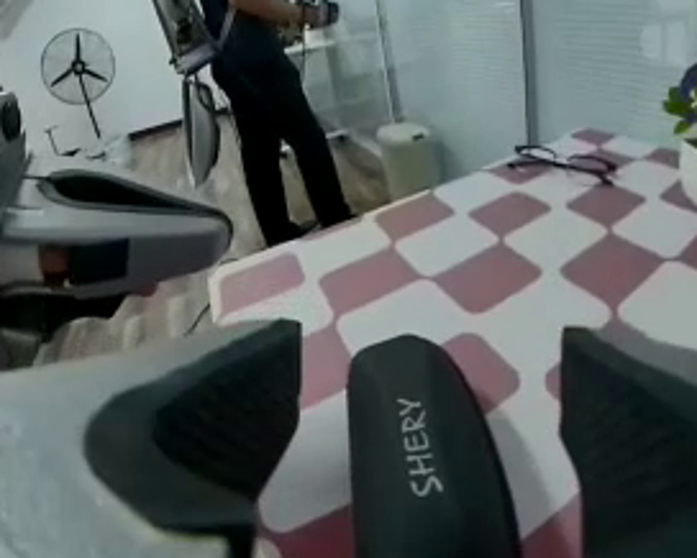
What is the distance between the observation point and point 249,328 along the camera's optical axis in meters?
0.09

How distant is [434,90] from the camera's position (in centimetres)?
159.6

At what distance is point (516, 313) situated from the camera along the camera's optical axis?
0.28 metres

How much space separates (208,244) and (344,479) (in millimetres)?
146

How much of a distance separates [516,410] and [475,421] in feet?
0.20

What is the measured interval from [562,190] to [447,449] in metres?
0.35

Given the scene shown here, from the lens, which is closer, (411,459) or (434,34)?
(411,459)

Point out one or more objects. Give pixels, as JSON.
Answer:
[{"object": "case", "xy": [429, 520]}]

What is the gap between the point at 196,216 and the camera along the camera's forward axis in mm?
182

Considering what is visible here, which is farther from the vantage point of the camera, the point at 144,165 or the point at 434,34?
the point at 144,165

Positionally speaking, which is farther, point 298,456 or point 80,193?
point 298,456

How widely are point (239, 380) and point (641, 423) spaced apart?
0.246ft

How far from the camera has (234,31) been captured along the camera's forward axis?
1.10 metres

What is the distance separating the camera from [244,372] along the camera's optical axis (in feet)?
0.28

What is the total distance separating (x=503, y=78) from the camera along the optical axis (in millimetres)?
1149

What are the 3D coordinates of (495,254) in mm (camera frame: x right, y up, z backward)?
(133, 17, -342)

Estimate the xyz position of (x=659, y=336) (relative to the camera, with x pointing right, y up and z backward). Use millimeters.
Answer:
(205, -55, -224)

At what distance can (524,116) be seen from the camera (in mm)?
1157
